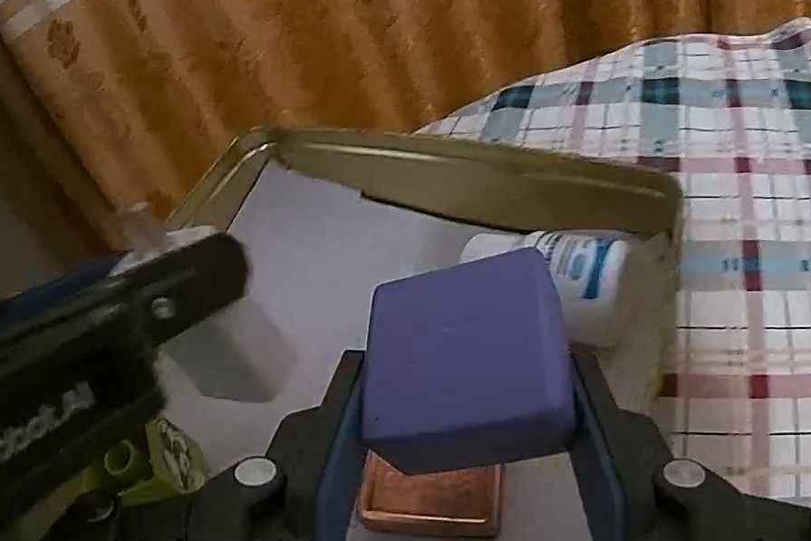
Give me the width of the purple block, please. 39 millimetres
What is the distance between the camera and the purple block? 98 millimetres
